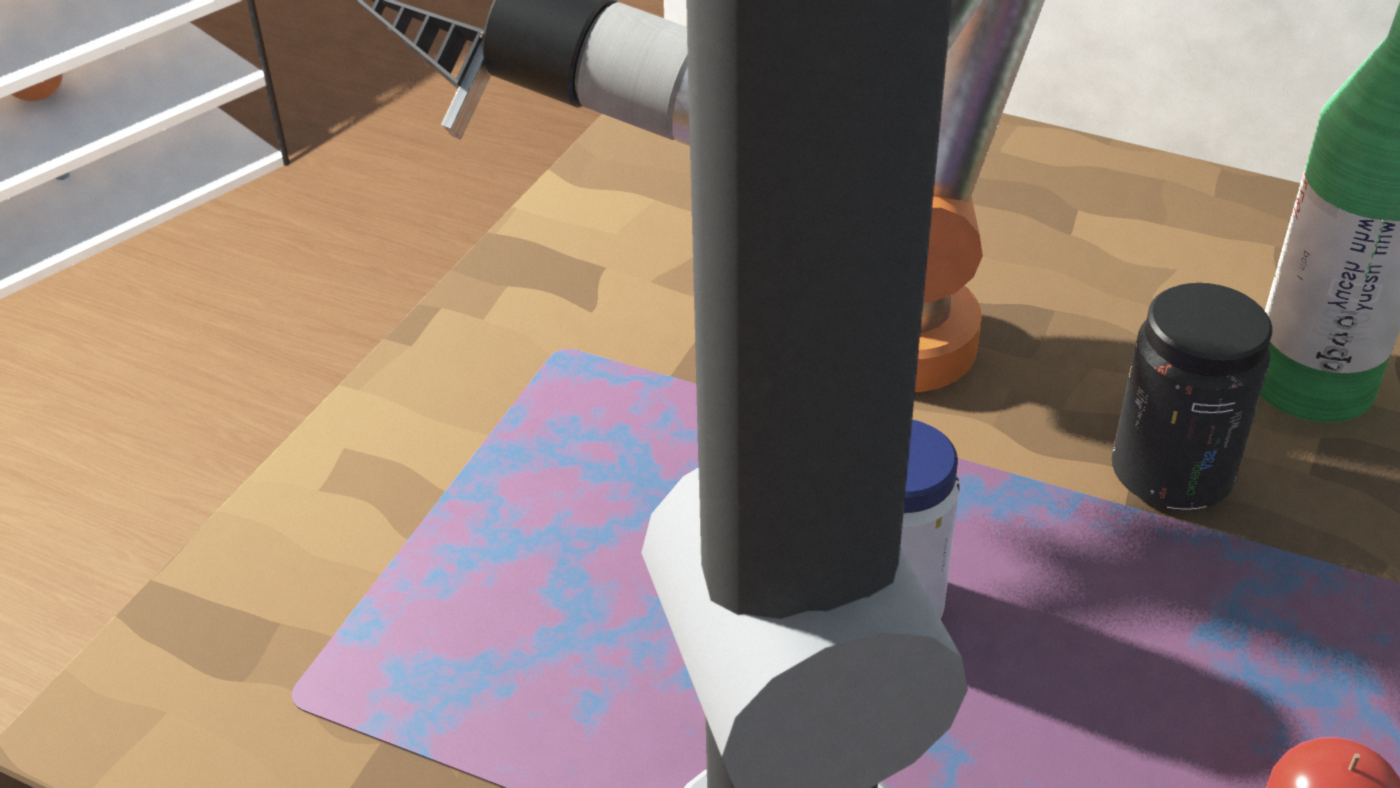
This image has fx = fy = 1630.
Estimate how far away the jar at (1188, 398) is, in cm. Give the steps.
Physical size ≈ 12.9 cm
Edge pixels: (1158, 505), (1221, 285)
Apparent size = √((1221 − 1158)² + (505 − 285)²) = 229 px
Depth = focal length × physical size ÷ apparent size = 1630 × 12.9 ÷ 229 = 91.8 cm
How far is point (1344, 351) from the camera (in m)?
0.951
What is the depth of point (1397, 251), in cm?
90.2
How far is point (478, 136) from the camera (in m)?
2.423
